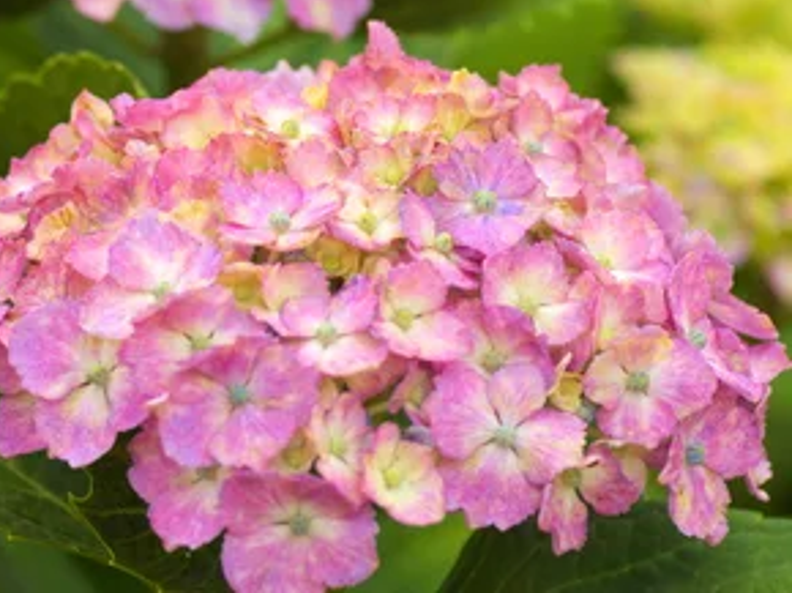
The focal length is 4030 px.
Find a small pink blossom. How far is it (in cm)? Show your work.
Pixel: (501, 441)
Endpoints: (482, 375), (522, 520)
Span in pixels = sqrt((522 - 482)**2 + (520 - 375)**2) = 150 px
True span ~ 2.6 cm
Depth = focal length * true span / span in pixels = 4030 * 2.6 / 150 = 69.9 cm
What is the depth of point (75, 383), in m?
0.699
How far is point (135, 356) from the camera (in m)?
0.692
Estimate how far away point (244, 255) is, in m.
0.703
